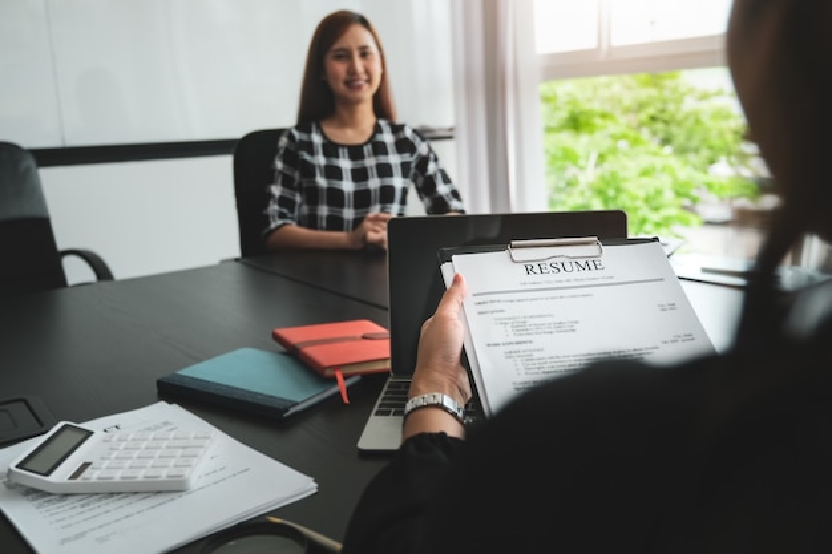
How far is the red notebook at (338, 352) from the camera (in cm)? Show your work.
Edges: (278, 343), (388, 331)
Real size ≈ 16.5 cm
Apparent size = √((388 - 278)² + (343 - 331)²) = 111 px
Focal length ≈ 750 px
Distance = focal length × real size / apparent size = 750 × 16.5 / 111 = 111.5 cm
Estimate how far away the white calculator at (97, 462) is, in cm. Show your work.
Edges: (10, 464), (203, 462)
Real size ≈ 21.0 cm
Apparent size = √((203 - 10)² + (464 - 462)²) = 193 px
Distance = focal length × real size / apparent size = 750 × 21.0 / 193 = 81.6 cm
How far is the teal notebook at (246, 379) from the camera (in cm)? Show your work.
Edges: (157, 381), (337, 391)
Real size ≈ 25.0 cm
Apparent size = √((337 - 157)² + (391 - 381)²) = 180 px
Distance = focal length × real size / apparent size = 750 × 25.0 / 180 = 104.2 cm
